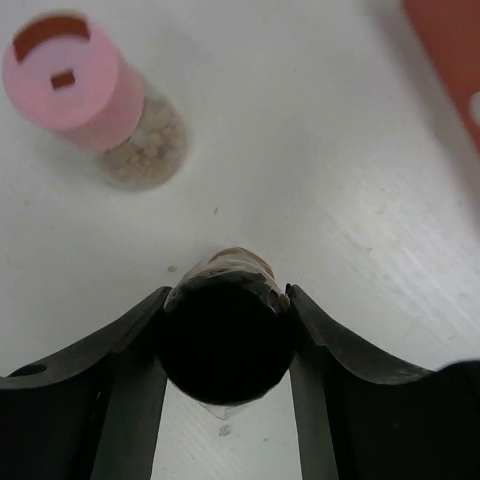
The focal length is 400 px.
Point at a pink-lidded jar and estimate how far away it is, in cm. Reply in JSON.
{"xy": [69, 80], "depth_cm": 15.1}
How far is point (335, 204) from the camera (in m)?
0.254
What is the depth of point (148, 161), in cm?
24.4
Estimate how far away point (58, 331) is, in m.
0.255
